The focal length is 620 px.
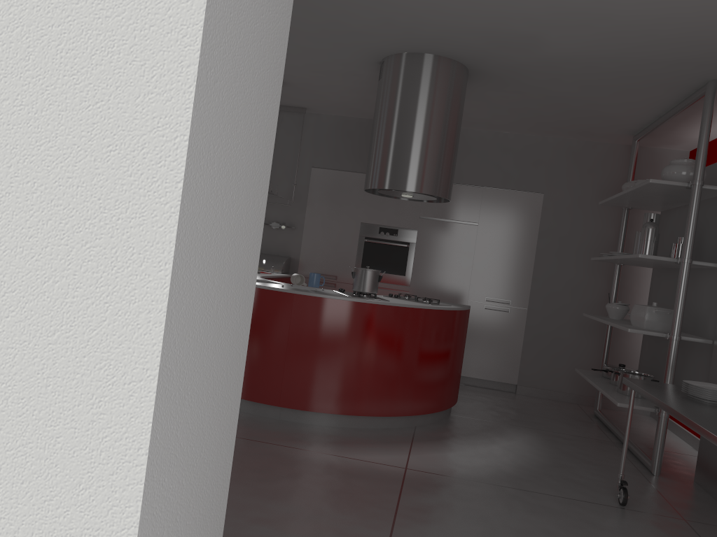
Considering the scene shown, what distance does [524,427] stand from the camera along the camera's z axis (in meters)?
4.88

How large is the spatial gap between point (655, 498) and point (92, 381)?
375cm

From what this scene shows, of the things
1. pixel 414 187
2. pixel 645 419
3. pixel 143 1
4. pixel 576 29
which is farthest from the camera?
pixel 645 419

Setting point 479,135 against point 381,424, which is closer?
point 381,424

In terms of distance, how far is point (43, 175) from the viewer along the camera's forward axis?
2.27 ft

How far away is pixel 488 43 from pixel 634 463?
2.99 meters

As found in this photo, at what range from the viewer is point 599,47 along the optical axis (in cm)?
372

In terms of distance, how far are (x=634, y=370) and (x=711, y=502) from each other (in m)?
1.70

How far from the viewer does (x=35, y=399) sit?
2.27 ft

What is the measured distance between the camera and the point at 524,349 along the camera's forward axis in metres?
6.24

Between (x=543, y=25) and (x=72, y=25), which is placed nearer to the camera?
(x=72, y=25)

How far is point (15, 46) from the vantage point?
0.70 metres

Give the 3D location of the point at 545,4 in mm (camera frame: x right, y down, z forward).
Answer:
(979, -1382, 3247)

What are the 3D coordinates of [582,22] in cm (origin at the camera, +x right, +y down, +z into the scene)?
(123, -135, 341)

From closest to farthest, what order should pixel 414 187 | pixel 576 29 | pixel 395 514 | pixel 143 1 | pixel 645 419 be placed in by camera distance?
pixel 143 1, pixel 395 514, pixel 576 29, pixel 414 187, pixel 645 419

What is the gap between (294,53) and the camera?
183 inches

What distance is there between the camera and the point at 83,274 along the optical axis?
0.68m

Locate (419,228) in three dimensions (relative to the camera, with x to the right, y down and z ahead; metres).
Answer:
(0.63, -0.41, 6.40)

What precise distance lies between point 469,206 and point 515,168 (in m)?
0.59

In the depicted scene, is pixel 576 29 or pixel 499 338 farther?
pixel 499 338

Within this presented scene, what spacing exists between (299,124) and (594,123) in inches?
116

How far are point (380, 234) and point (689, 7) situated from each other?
3.79 m

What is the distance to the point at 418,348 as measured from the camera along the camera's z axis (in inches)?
172
